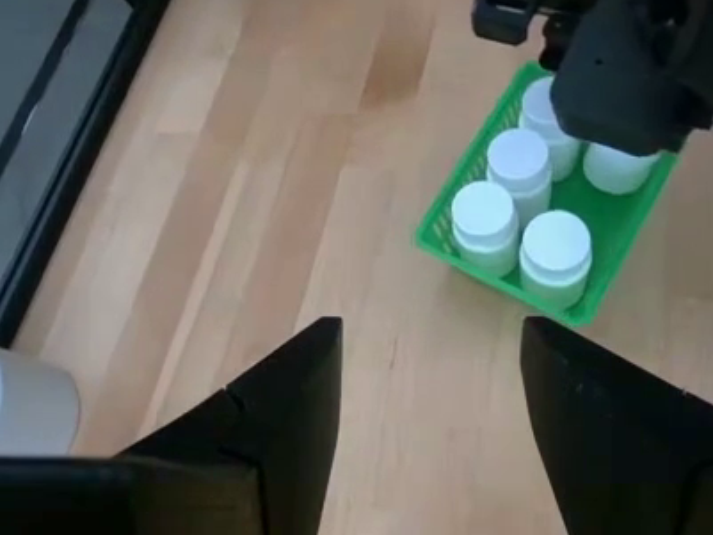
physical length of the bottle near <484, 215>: 0.054 meters
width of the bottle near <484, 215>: 0.038 meters
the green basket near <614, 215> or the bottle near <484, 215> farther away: the green basket
